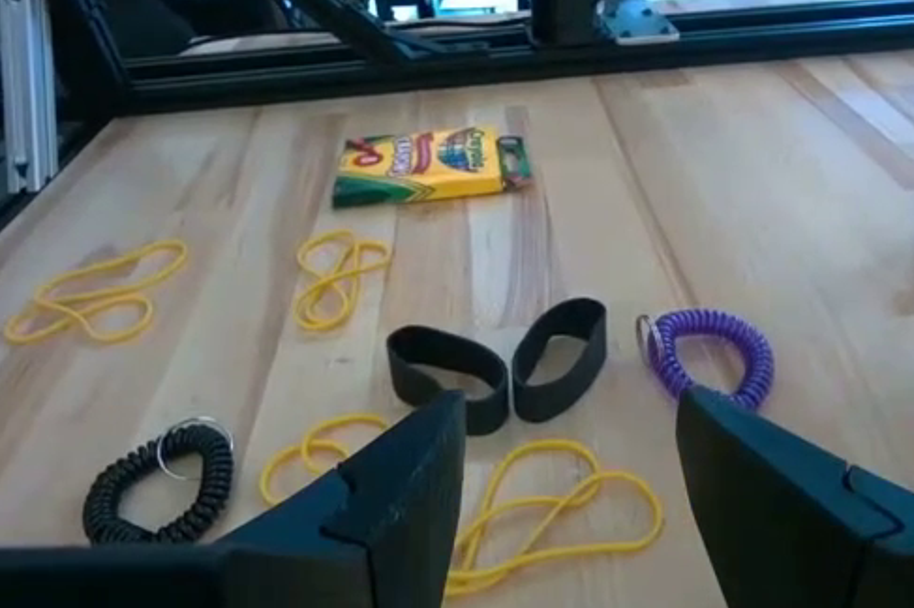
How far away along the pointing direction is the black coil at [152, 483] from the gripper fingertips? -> about 8.6 centimetres
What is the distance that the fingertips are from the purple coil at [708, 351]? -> about 15.6 centimetres
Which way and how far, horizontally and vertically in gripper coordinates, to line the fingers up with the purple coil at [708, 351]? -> 6.4 centimetres to the right and 4.5 centimetres down
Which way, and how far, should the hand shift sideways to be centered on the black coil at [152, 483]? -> 14.4 centimetres to the left
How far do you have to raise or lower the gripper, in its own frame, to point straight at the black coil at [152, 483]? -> 7.5 centimetres down
